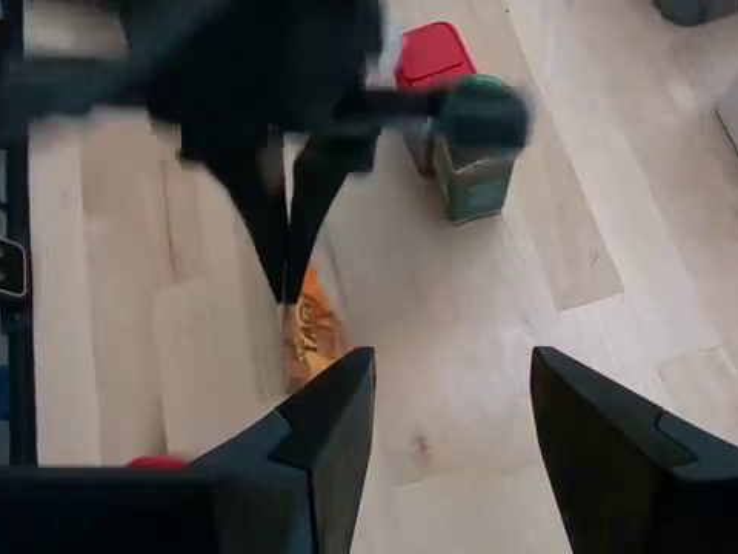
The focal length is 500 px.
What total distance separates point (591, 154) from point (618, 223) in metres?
0.058

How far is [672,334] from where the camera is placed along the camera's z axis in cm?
31.6

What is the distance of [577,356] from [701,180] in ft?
0.534

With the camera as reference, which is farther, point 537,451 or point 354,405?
point 537,451

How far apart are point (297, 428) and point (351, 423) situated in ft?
0.042

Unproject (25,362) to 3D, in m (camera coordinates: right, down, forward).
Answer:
(-0.250, 0.062, 0.379)

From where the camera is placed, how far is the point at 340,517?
75 mm

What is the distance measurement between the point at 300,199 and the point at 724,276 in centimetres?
29.9

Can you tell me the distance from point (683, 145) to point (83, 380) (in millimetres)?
471

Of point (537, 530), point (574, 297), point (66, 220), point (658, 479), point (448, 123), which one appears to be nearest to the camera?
point (658, 479)

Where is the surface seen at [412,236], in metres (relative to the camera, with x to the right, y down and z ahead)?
(0.033, -0.030, 0.364)

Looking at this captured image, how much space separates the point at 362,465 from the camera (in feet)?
0.293

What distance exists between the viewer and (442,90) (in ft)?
0.585

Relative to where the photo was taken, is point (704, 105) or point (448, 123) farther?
point (704, 105)

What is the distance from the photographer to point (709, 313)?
0.316 meters

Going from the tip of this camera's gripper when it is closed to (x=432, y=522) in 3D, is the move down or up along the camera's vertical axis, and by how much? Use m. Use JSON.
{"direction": "down", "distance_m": 0.133}

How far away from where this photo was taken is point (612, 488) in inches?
2.68

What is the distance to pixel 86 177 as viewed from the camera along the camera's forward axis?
42.0 centimetres

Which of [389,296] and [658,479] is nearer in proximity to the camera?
[658,479]

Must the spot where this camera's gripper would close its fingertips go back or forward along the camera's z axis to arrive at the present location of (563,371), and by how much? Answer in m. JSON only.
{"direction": "back", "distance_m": 0.021}

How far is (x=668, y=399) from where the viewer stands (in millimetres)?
304

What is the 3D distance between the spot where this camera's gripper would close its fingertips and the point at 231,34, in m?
0.101

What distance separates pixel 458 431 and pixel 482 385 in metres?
0.033

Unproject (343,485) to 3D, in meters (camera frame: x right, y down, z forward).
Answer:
(-0.004, 0.031, 0.075)

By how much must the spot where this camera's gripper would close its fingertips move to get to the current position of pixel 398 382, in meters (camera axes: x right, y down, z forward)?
(0.002, 0.052, 0.226)

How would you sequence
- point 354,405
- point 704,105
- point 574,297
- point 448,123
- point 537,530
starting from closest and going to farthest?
1. point 354,405
2. point 448,123
3. point 537,530
4. point 574,297
5. point 704,105

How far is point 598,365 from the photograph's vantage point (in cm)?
31.7
